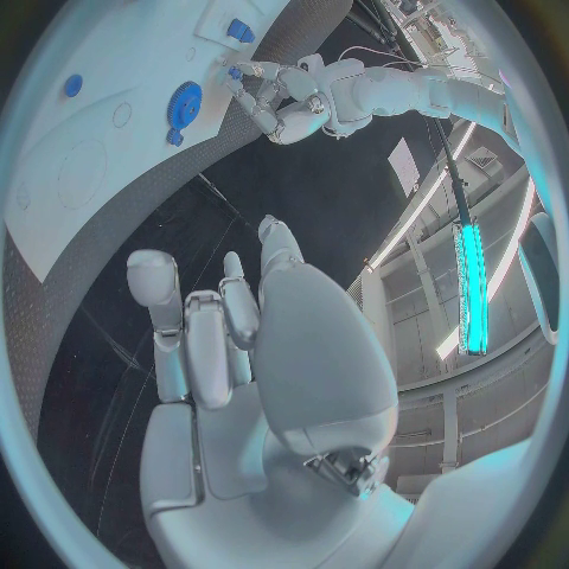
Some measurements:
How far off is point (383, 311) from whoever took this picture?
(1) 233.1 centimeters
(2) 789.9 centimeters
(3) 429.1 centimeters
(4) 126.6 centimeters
(1) 233.1 centimeters
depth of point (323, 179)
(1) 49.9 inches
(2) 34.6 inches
(2) 34.6 inches
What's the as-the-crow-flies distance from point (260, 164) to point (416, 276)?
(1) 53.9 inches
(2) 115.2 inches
(2) 115.2 inches
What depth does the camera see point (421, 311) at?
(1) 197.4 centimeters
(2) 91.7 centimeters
(1) 197.4 centimeters
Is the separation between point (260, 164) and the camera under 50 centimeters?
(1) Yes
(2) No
(2) No
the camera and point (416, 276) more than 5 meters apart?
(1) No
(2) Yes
(1) No
